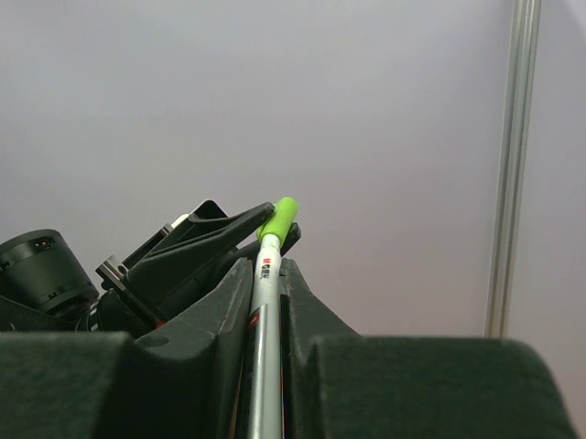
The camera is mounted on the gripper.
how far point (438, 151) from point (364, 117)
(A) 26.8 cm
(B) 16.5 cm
(B)

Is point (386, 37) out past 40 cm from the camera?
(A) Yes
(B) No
(A)

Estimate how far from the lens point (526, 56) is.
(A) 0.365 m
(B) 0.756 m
(B)

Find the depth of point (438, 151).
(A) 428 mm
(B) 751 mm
(B)

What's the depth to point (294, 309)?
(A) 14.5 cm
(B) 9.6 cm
(B)

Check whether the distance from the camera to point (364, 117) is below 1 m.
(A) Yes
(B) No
(A)

